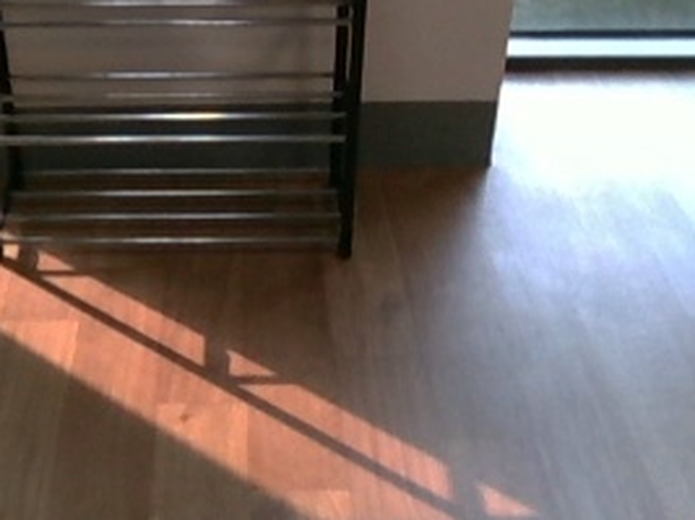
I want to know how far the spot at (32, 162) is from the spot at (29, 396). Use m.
0.476 m

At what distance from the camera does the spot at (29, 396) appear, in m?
1.119 m

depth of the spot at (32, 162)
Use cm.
147.6 cm

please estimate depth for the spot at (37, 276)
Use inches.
50.7 in

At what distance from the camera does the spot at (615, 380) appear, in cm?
122.3 cm

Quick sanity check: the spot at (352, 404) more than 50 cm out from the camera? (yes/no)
yes

